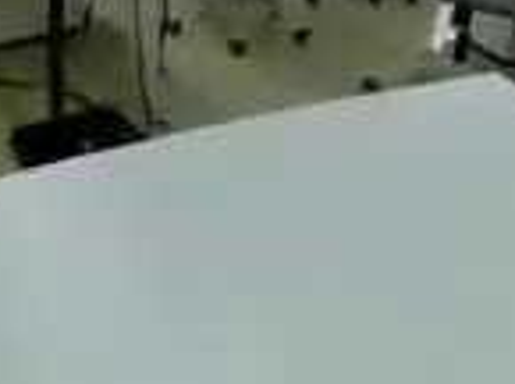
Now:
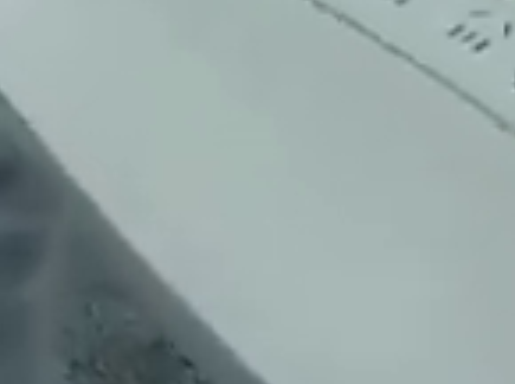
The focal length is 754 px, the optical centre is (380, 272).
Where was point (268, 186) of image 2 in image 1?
out of view
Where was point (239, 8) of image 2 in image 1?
out of view
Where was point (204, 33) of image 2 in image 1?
out of view
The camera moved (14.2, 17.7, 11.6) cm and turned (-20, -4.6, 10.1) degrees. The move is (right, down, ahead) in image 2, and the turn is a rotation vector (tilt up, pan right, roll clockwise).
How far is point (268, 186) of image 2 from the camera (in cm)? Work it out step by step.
Same point in image 1: out of view, so can't triangulate
Depth ≈ 24.1 cm
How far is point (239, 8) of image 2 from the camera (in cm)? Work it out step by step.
Same point in image 1: out of view, so can't triangulate
Depth ≈ 29.3 cm
